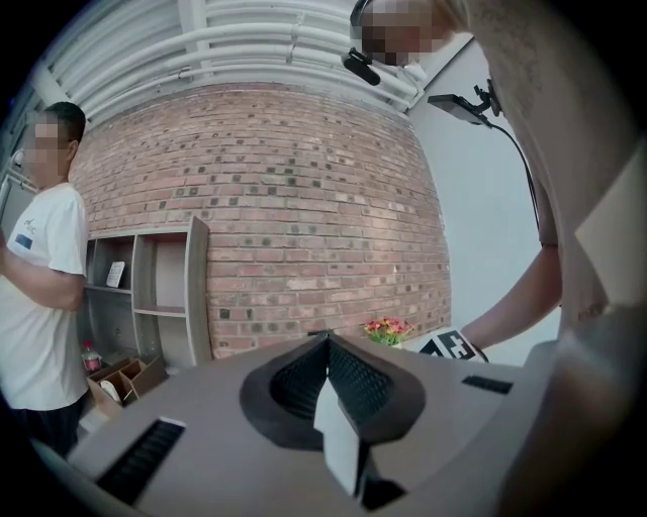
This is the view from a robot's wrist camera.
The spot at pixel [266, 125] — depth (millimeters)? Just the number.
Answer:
669
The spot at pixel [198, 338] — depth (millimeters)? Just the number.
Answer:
405
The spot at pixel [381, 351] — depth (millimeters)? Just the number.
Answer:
80
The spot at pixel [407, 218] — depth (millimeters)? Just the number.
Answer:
838
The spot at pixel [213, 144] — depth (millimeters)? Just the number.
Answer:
580
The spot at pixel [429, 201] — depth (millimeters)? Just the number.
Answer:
929
